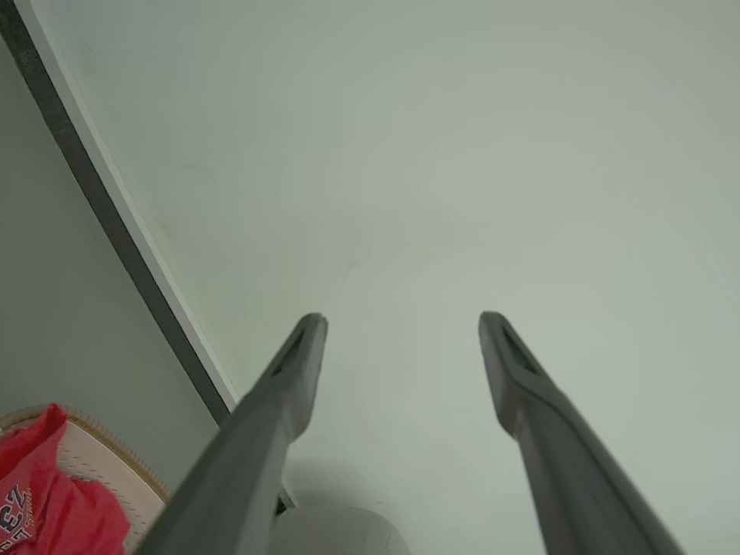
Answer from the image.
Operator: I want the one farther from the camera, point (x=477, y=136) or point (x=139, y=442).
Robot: Point (x=139, y=442).
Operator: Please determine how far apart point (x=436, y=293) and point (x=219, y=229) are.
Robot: 33.7 cm.
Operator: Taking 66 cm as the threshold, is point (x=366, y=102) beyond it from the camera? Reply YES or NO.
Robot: NO.
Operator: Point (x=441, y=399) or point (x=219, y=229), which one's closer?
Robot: Point (x=219, y=229).
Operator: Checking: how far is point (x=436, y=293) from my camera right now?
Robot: 57.4 cm.
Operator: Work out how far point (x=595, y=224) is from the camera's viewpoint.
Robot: 48.6 cm.
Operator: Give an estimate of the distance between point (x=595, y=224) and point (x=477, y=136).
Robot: 20.1 cm.
